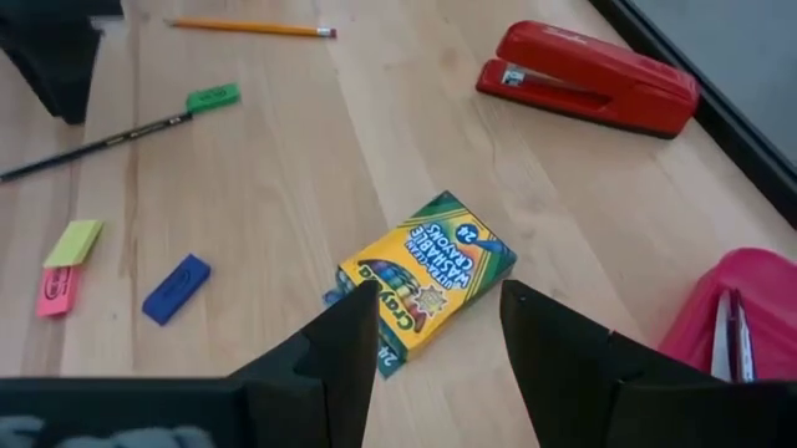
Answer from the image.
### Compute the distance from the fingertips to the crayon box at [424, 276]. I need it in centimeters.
15.9 cm.

